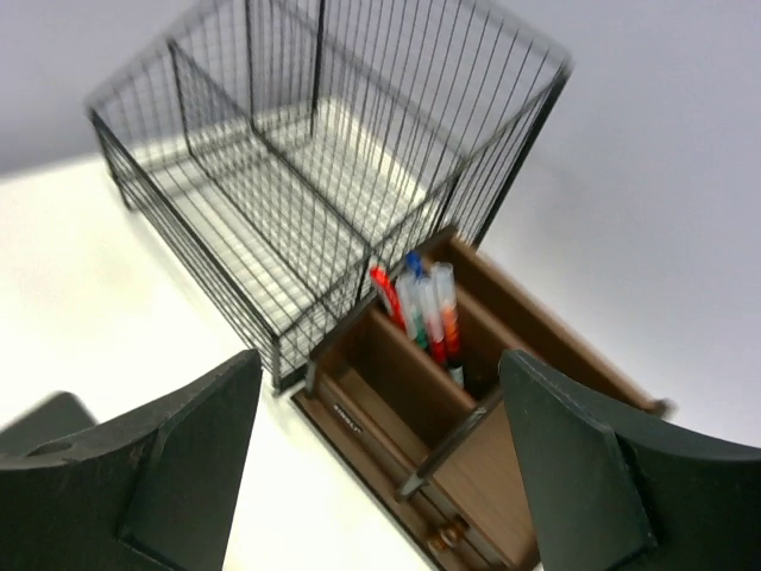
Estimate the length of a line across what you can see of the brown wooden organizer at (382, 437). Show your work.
Physical size ≈ 17.9 cm
Edge pixels: (385, 506), (546, 312)
Size in the image = √((546 − 385)² + (506 − 312)²) = 252 px
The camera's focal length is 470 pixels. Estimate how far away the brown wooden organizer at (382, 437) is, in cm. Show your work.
Depth = focal length × physical size ÷ size in the image = 470 × 17.9 ÷ 252 = 33.4 cm
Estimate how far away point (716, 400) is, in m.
0.36
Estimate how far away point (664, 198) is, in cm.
33.9
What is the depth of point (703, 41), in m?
0.29
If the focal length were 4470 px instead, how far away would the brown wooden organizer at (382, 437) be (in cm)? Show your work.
Depth = focal length × physical size ÷ size in the image = 4470 × 17.9 ÷ 252 = 317.5 cm
